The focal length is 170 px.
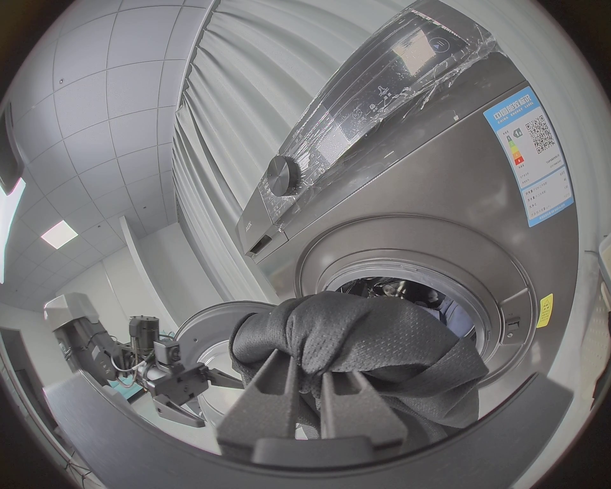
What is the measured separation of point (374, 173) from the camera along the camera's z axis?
0.157 meters

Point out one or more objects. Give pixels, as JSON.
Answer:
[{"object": "garment", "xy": [357, 343]}]

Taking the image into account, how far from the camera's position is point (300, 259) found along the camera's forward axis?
31.5cm

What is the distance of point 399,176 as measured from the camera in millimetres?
143

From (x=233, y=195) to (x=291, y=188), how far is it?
124.3 cm

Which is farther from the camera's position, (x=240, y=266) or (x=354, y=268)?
(x=240, y=266)

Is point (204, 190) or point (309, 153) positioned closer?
point (309, 153)

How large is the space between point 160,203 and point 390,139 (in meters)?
4.037

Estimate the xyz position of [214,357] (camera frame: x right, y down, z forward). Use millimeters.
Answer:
(-215, 268, 309)

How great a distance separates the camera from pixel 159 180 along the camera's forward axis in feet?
7.297

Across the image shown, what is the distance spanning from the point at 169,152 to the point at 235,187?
1941mm

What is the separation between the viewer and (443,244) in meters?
0.148

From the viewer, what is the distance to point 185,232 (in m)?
3.349

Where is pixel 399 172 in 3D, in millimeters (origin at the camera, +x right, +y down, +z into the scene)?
(92, -69, 141)

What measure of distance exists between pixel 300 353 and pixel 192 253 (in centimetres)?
425.5

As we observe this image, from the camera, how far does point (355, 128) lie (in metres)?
0.140

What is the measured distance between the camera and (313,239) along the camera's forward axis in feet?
0.861

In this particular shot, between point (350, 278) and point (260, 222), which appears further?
point (260, 222)
